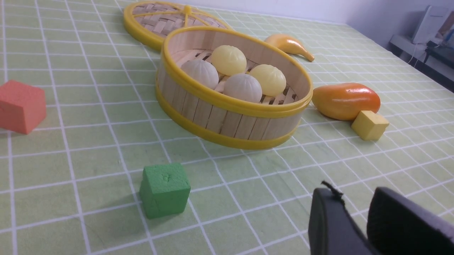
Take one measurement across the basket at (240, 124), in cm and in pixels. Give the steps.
True size ~ 19.2 cm
Edge pixels: (160, 64), (301, 113)
Size in the image = sqrt((301 - 160)**2 + (113 - 64)**2) = 149 px
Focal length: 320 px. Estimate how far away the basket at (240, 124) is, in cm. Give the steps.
Distance from the camera = focal length * true size / size in the image = 320 * 19.2 / 149 = 41.2 cm
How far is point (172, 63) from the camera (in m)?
0.387
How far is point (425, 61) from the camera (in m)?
1.328
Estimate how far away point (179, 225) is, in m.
0.291
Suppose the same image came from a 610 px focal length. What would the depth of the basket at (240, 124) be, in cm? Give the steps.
Distance from the camera = focal length * true size / size in the image = 610 * 19.2 / 149 = 78.6 cm
